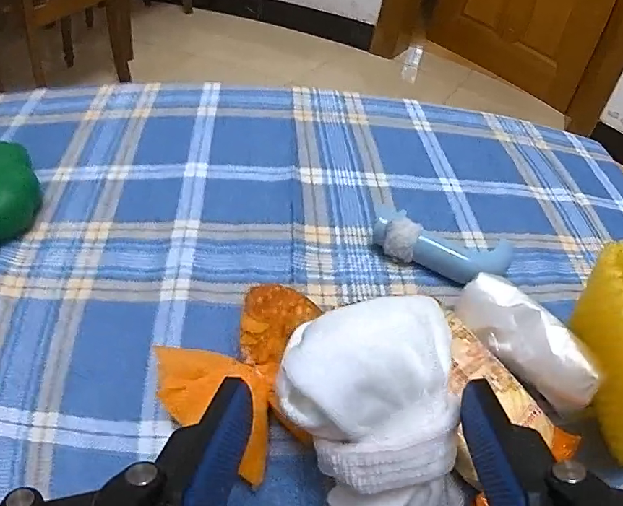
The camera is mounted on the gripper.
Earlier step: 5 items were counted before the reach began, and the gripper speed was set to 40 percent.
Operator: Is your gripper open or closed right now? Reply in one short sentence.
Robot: My gripper is open, with its two fingers spread apart.
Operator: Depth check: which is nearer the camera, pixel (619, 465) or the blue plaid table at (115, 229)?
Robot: Pixel (619, 465)
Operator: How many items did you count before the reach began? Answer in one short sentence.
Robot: I counted 5 items before the reach began.
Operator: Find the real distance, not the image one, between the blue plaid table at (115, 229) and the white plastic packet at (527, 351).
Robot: Approximately 200 millimeters
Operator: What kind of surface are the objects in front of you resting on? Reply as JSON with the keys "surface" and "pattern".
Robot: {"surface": "cloth-covered table", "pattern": "plaid"}
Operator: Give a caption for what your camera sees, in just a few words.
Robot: Gripper over a cluttered tablecloth
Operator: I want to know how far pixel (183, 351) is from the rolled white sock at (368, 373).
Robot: Approximately 79 millimeters
